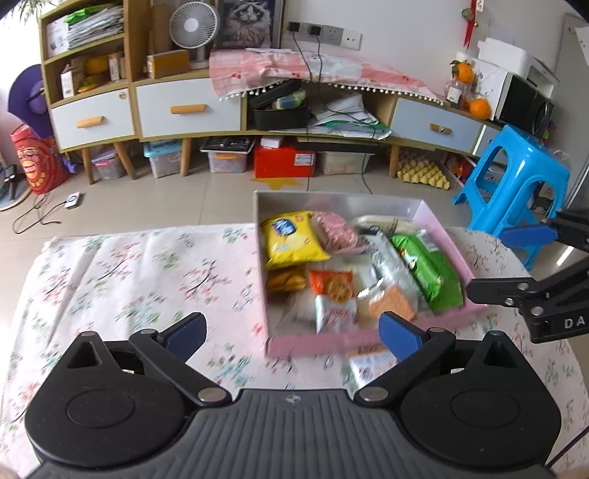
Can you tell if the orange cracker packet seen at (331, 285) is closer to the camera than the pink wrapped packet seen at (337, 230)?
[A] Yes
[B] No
A
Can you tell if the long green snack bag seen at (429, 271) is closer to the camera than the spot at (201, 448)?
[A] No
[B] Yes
A
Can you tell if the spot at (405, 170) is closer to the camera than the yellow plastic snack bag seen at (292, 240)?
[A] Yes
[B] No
B
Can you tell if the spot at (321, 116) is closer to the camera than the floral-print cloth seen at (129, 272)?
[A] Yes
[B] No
B
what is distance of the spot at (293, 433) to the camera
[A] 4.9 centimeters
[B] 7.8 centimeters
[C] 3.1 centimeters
A
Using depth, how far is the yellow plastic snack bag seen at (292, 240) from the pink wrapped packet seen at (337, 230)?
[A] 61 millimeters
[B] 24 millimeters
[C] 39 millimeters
A
